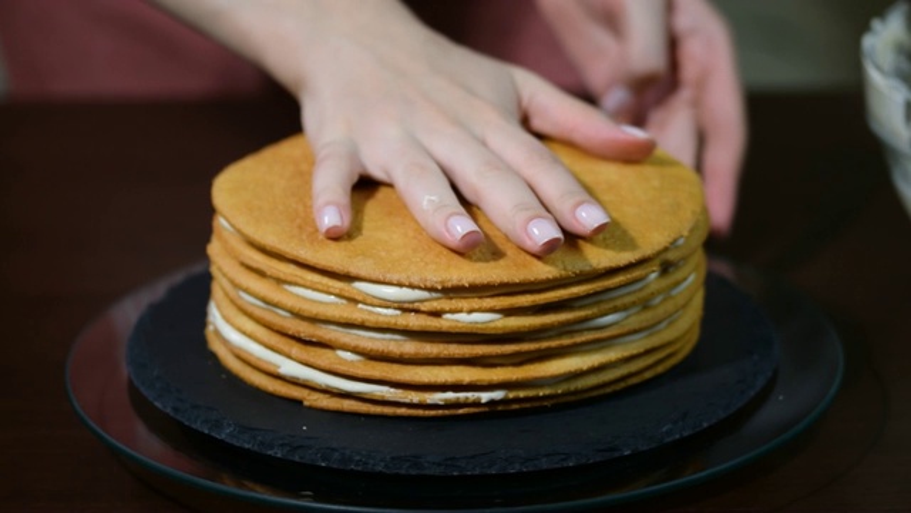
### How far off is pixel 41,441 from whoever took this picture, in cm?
77.7 cm

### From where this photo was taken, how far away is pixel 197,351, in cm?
80.5 cm

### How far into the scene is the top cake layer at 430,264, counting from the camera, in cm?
72.6 cm

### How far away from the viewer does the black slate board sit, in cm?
72.5 cm

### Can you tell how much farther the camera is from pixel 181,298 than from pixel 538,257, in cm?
13.2 cm

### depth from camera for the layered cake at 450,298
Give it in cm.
72.2 cm

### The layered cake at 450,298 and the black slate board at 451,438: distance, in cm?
5.5 cm

